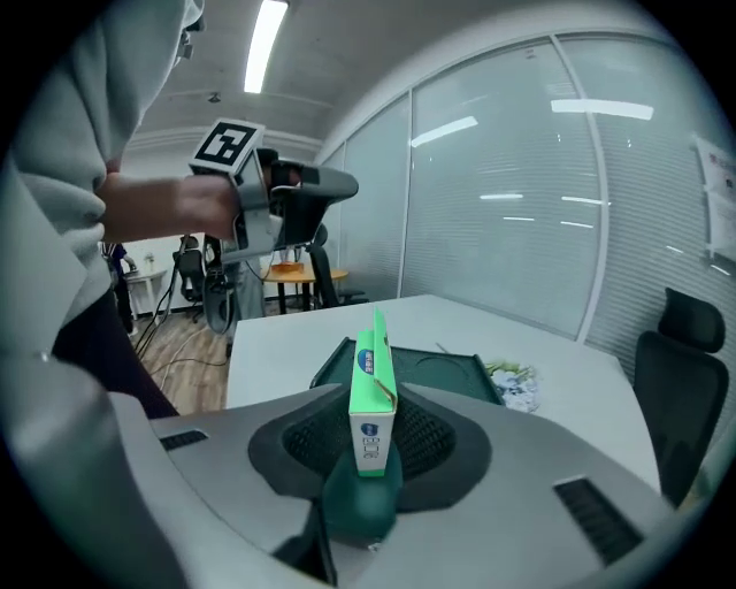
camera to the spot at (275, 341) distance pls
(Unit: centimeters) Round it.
46 cm

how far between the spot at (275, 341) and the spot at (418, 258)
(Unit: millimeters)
1075 mm

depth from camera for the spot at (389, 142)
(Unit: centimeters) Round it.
131 cm

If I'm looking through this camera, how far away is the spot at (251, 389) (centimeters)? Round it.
27 cm

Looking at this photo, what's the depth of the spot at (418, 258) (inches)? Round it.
49 in

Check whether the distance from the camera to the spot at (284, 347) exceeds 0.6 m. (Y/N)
N

